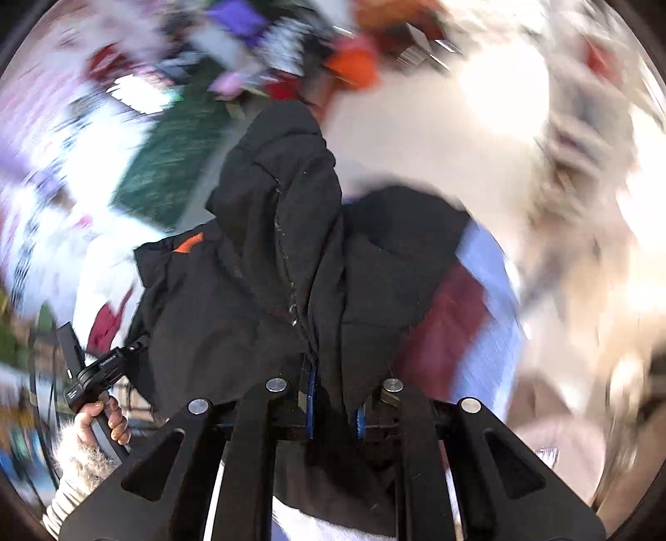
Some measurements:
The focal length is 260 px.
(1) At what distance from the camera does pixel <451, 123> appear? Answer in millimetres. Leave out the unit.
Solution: 1072
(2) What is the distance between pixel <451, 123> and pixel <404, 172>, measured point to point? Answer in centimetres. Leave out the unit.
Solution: 40.5
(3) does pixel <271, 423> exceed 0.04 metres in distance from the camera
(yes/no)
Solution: Yes
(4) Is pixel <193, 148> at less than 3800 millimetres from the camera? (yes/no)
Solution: Yes
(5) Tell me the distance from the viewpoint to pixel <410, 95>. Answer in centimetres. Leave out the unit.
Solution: 129.1
